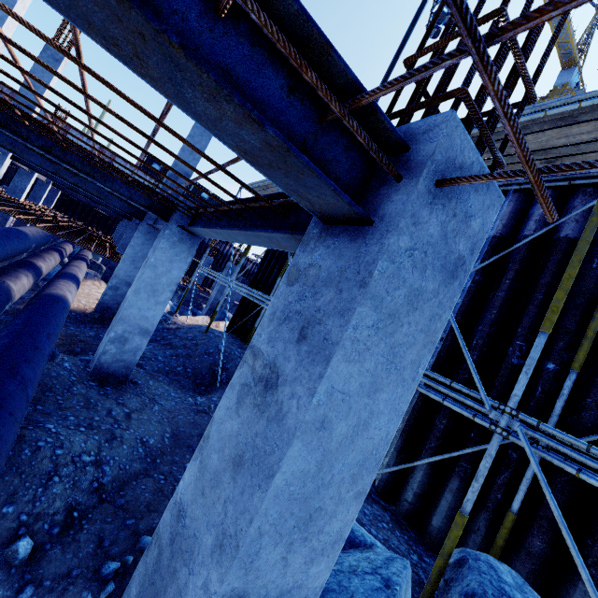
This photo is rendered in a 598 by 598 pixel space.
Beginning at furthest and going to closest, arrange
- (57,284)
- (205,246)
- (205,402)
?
(205,246)
(57,284)
(205,402)

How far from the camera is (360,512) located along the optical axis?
4.39 m

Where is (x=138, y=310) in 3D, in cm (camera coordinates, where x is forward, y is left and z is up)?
(530, 284, -21)

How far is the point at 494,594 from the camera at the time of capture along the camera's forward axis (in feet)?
8.25

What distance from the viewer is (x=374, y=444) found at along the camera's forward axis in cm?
138

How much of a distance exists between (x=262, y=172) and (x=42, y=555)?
354cm

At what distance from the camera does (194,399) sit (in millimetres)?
6020

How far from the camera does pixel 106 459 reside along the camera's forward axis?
3.55 m

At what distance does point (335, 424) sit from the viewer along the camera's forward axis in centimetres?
121

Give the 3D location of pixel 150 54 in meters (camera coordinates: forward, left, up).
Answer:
(0.85, 0.42, 0.70)

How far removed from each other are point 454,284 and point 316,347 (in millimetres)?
769

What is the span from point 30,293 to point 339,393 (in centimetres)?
1147

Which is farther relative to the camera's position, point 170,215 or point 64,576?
point 170,215

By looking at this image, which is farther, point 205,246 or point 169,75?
point 205,246

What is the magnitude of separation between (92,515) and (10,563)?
2.27ft

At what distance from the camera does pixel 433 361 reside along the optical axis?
5434mm

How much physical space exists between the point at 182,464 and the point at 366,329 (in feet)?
13.7

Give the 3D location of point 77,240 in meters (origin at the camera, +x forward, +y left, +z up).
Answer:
(9.55, 7.09, 1.87)

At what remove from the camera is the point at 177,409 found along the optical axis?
542cm

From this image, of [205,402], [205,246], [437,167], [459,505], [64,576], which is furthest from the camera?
[205,246]

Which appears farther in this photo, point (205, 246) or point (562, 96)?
point (562, 96)

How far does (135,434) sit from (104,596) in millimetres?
2031

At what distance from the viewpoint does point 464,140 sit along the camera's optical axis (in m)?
1.26
